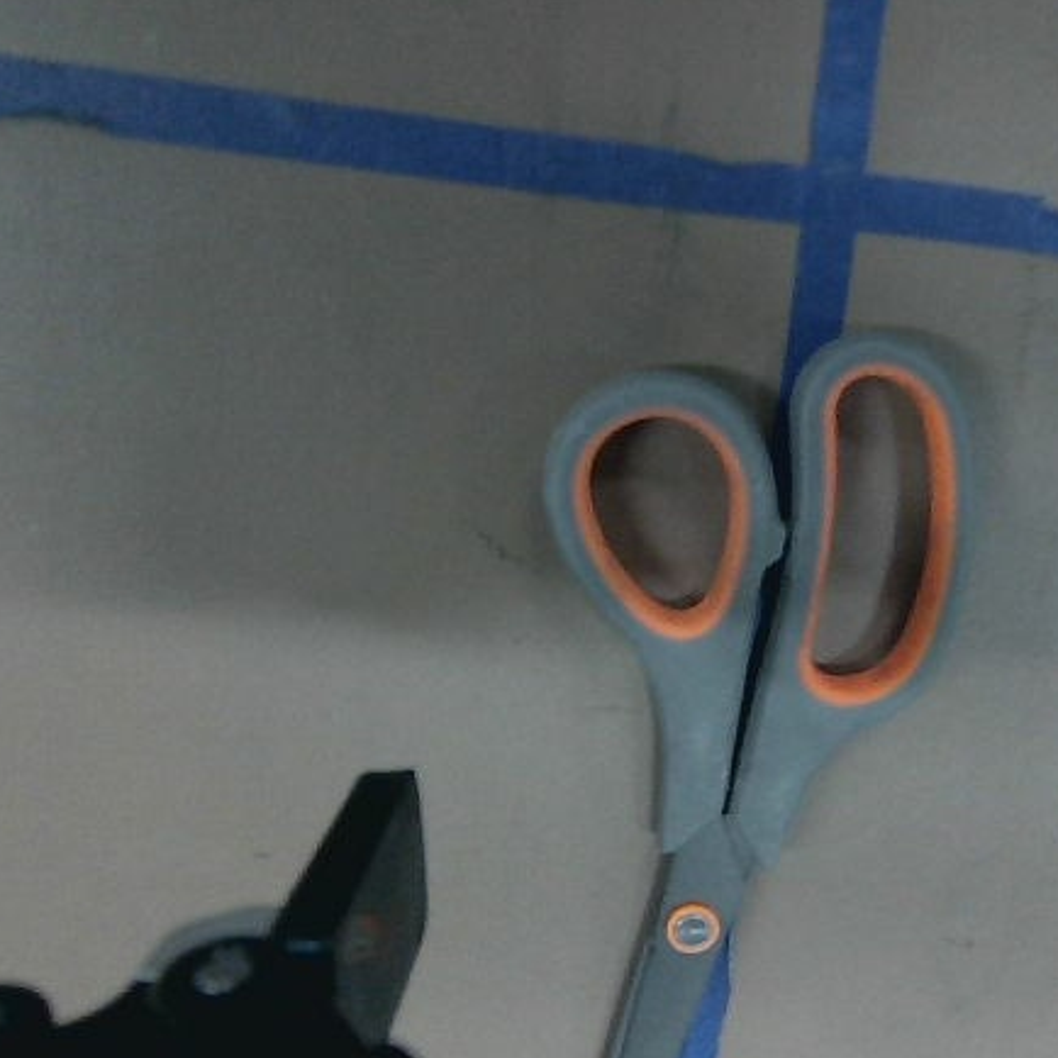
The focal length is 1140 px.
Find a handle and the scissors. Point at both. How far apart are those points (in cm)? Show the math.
Handle: at (805, 708), depth ≈ 21.5 cm
Scissors: at (725, 810), depth ≈ 22.2 cm
Offset in the image plane ≈ 2.6 cm
Depth offset = 22.2 - 21.5 = 0.7 cm
Total distance = √(offset in the image plane² + depth offset²) = √(2.6² + 0.7²) = 2.7 cm
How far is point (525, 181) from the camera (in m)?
0.193
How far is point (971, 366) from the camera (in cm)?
20.7
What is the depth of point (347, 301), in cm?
19.6
